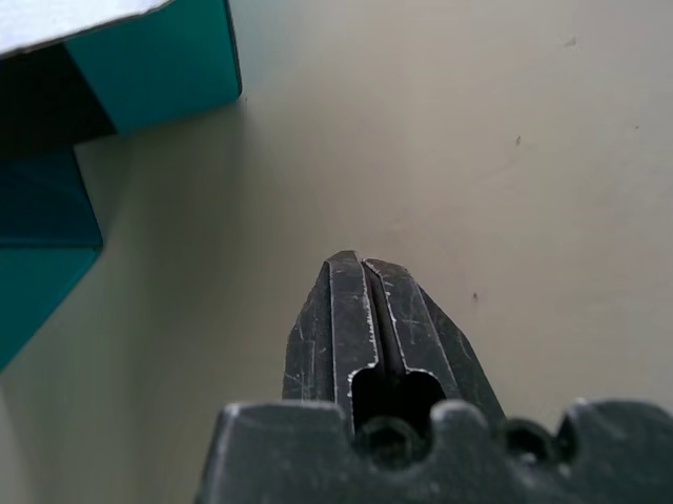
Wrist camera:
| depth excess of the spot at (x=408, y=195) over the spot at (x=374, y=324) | 2 inches |
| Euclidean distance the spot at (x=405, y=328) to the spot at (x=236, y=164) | 3 inches |
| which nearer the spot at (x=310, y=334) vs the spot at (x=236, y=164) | the spot at (x=310, y=334) |
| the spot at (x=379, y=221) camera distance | 5 inches |
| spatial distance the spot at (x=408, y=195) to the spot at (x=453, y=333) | 2 inches |
